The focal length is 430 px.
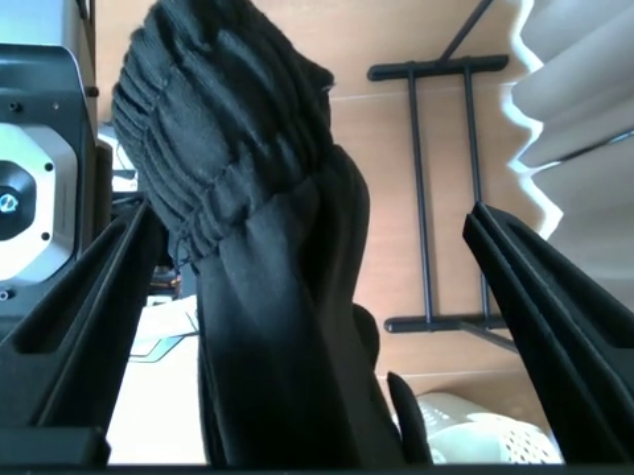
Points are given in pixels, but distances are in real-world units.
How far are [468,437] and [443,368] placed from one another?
324mm

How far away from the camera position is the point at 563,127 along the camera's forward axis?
3.768ft

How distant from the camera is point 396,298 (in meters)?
1.28

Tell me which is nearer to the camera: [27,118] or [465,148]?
[27,118]

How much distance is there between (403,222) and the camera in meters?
1.29

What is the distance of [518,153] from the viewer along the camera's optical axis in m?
1.31

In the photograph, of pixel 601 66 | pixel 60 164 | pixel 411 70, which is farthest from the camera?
pixel 411 70

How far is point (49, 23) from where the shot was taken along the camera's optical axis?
35.3 cm

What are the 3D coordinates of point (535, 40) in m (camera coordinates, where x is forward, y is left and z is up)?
(1.272, -0.628, 0.571)

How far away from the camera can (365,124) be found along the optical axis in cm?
130.9

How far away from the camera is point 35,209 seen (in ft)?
1.19

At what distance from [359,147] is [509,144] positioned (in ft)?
1.46

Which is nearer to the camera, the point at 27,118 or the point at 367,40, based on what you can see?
the point at 27,118

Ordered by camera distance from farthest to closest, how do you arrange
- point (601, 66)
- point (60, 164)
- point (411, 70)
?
point (411, 70)
point (601, 66)
point (60, 164)

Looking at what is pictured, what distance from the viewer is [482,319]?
1.27 meters

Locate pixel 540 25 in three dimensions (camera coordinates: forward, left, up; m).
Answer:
(1.224, -0.619, 0.590)

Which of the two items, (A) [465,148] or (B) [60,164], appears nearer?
(B) [60,164]

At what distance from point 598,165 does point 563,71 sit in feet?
0.86

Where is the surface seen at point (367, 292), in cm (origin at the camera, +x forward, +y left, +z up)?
(127.6, -14.6, -16.3)

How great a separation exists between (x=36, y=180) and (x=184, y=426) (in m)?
1.10

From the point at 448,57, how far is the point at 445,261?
0.60 meters

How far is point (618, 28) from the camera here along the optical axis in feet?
3.03

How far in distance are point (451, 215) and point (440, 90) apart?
38.3 centimetres
